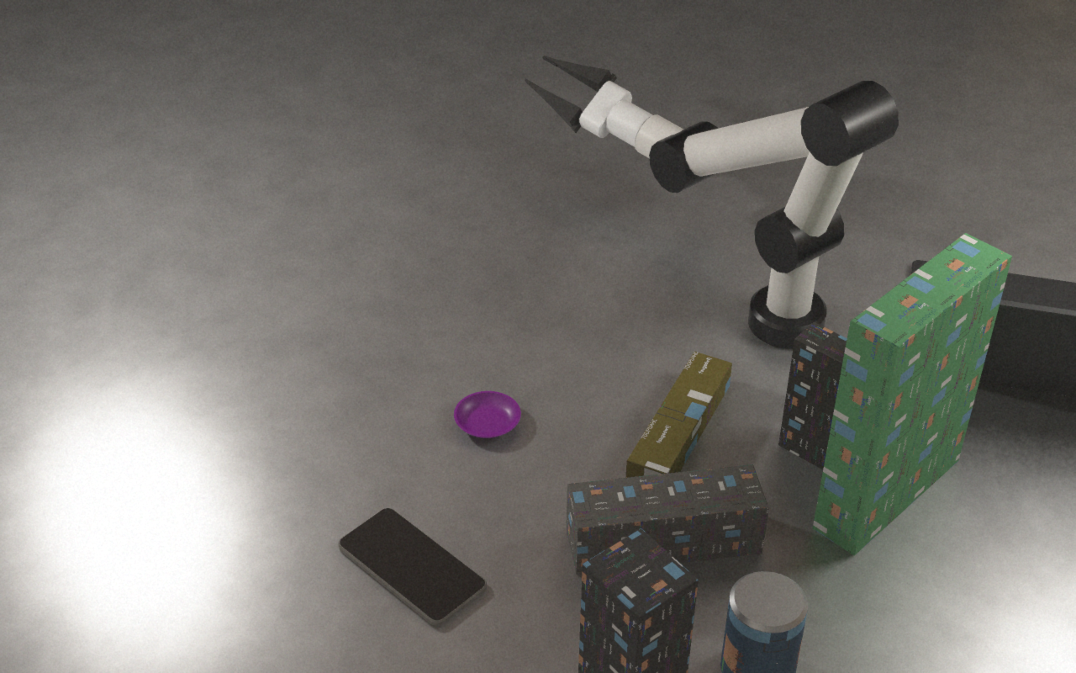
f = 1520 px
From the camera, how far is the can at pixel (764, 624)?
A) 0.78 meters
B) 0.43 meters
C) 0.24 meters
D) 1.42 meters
D
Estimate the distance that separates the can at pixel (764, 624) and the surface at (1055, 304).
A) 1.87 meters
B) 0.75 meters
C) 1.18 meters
B
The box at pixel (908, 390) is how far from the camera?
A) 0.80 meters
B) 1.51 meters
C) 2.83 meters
B
